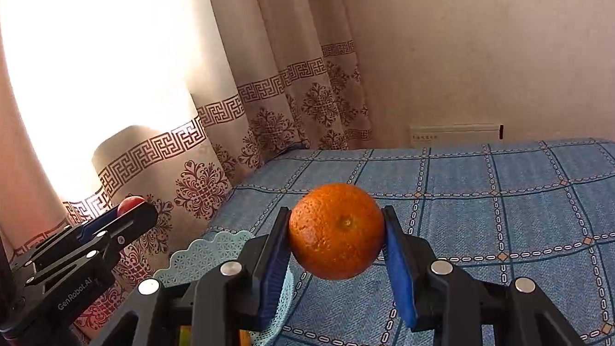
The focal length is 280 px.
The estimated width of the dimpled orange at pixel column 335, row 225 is 35mm.
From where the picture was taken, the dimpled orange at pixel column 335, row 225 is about 97mm away.
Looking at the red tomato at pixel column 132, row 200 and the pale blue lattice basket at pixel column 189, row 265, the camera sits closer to the red tomato.
